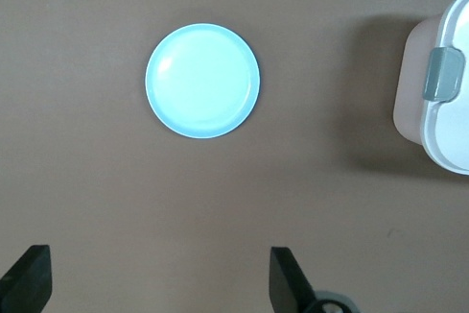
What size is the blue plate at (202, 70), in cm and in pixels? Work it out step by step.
Physical size ≈ 18.6 cm
Edge pixels: (145, 81), (259, 81)
Size in the image = 259 - 145 = 114 px
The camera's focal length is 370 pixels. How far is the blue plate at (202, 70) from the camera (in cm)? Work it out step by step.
Distance = focal length * physical size / size in the image = 370 * 18.6 / 114 = 60.4 cm
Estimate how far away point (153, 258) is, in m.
0.667
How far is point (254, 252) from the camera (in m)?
0.652
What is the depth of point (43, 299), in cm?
14.4
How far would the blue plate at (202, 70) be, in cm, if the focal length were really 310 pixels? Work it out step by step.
Distance = focal length * physical size / size in the image = 310 * 18.6 / 114 = 50.6 cm
